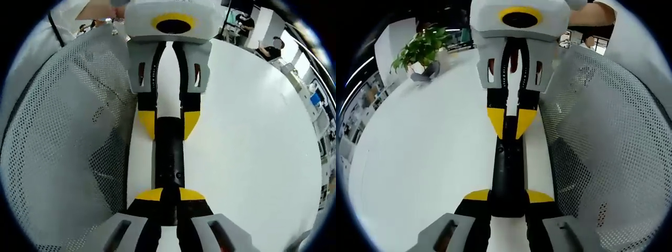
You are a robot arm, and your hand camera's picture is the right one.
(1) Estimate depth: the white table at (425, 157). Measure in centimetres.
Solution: 15.5
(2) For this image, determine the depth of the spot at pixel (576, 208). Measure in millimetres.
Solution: 138
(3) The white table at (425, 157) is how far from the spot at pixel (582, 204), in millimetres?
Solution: 288
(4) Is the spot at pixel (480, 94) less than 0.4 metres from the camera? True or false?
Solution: True.
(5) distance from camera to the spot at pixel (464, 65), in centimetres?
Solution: 48.1
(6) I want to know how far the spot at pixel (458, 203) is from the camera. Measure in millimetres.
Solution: 116
